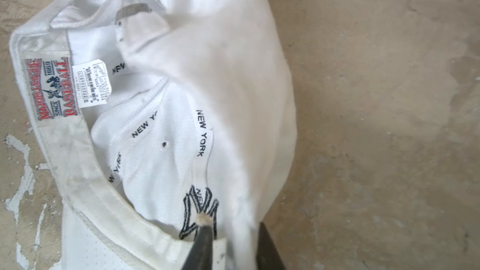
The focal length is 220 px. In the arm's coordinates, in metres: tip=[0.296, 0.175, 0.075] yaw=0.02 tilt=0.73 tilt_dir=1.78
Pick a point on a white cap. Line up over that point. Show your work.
White cap: at (172, 154)
Spot straight below the gripper: (246, 212)
Gap right in the picture ≈ -0.050 m
Gap up in the picture ≈ 0.036 m
Picture right, in the arm's axes = (cos(yaw), sin(yaw)) = (cos(0.02), sin(0.02)) = (1.000, 0.020)
Picture up, in the arm's axes = (-sin(yaw), cos(yaw)) = (-0.020, 1.000)
Move = gap right · picture right + gap up · picture up = -0.050 · (1.000, 0.020) + 0.036 · (-0.020, 1.000) = (-0.051, 0.035) m
Target = tip + move = (0.296, 0.175) + (-0.051, 0.035) = (0.245, 0.210) m
Length of the move = √((-0.051)² + 0.035²) = 0.062 m
Lined up to begin with (within 0.02 m)? 0.062 ≥ 0.02, so no
